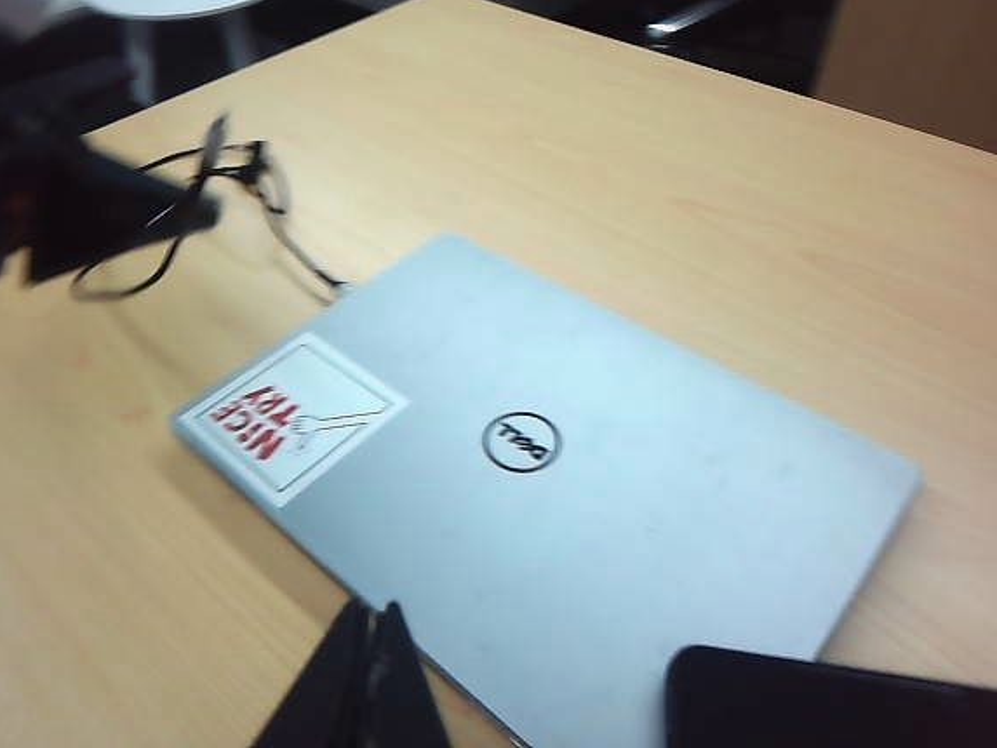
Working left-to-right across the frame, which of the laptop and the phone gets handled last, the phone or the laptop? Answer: The phone
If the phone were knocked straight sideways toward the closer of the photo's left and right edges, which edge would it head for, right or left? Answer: Right
